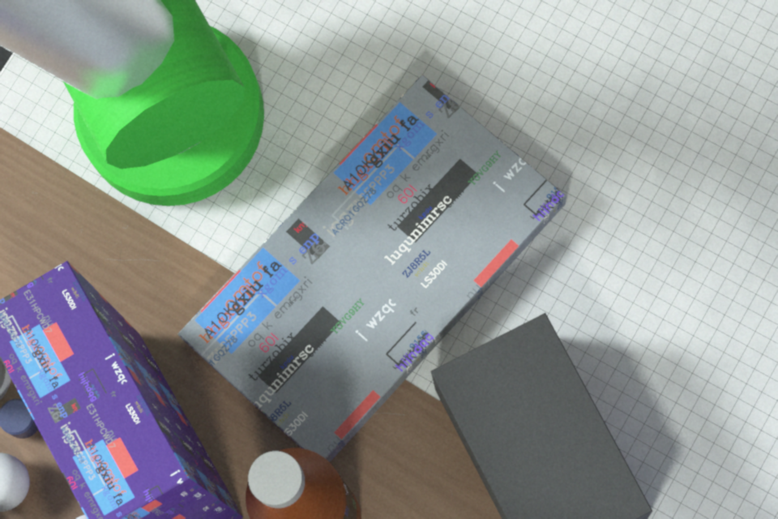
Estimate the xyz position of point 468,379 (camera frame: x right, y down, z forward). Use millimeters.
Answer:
(51, 78, 1193)

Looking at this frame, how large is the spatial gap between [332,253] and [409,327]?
0.246ft

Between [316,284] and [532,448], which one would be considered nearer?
[532,448]

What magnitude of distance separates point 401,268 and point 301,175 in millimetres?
108

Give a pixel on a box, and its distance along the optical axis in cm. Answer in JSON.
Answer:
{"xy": [373, 269], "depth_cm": 126.8}

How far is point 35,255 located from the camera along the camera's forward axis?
131.1cm

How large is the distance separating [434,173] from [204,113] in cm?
17.8

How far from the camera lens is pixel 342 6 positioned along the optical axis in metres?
1.34

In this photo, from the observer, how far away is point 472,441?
1.18 metres

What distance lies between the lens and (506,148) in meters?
1.28

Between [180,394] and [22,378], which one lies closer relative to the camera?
[22,378]

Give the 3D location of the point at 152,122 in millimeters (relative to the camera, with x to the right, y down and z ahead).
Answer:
(-150, -87, 1166)

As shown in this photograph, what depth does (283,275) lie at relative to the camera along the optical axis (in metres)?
1.27

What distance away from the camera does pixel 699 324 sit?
1268 millimetres

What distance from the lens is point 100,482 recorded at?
3.442 feet

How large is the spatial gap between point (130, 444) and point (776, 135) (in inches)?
20.65

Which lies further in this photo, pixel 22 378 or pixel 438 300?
pixel 438 300

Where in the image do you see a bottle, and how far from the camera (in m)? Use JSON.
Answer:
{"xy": [297, 488], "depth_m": 1.027}

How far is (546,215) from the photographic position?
4.164 feet
